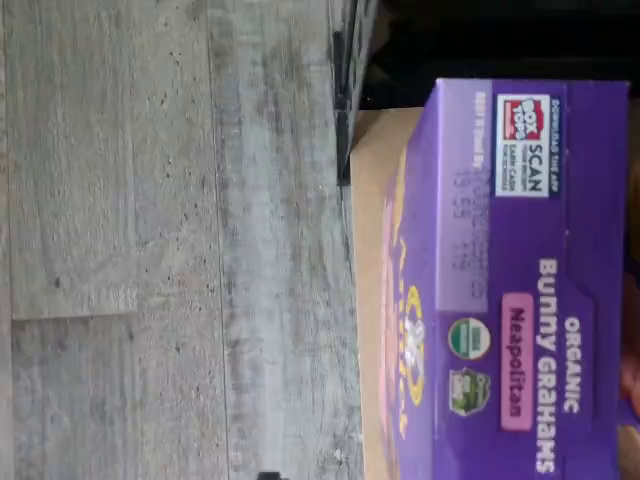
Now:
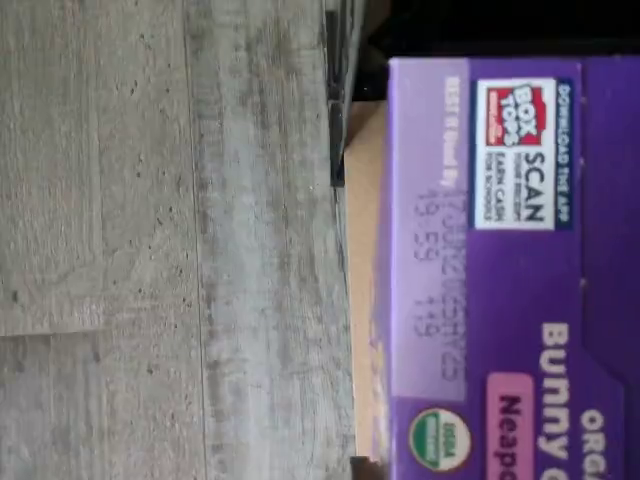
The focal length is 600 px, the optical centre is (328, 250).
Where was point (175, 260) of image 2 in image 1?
[200, 251]
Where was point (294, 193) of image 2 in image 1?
[305, 191]
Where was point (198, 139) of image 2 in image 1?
[220, 144]
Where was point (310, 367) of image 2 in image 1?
[319, 346]
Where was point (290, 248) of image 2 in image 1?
[301, 240]
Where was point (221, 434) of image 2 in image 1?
[240, 405]
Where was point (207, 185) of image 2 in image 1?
[228, 184]
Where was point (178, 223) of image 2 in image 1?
[202, 218]
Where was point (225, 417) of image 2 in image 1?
[244, 390]
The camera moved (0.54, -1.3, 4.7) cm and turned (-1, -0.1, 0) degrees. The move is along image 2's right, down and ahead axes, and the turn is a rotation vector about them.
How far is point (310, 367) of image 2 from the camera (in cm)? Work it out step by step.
Same point in image 1: (319, 346)
Lens distortion: small
Without the rotation = (319, 346) rotated by (1, 0.1, 0) degrees = (320, 335)
Disparity in y = 335 − 367 = -32 px
Pixels from centre = 335 − 250 = 85 px
Depth = (focal length × move down − pixels from centre × move ahead) ÷ disparity = (600 × (-1.3) − 85 × 4.7) ÷ (-32) = (-780 − 399.5) ÷ (-32) = -1179.5 ÷ (-32) = 36.9 cm
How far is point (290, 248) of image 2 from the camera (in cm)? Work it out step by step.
Same point in image 1: (301, 240)
Lens distortion: small
Without the rotation = (301, 240) rotated by (1, 0.1, 0) degrees = (302, 230)
Disparity in y = 230 − 248 = -18 px
Pixels from centre = 230 − 250 = -20 px
Depth = (focal length × move down − pixels from centre × move ahead) ÷ disparity = (600 × (-1.3) − (-20) × 4.7) ÷ (-18) = (-780 − (-94)) ÷ (-18) = -686 ÷ (-18) = 38.1 cm
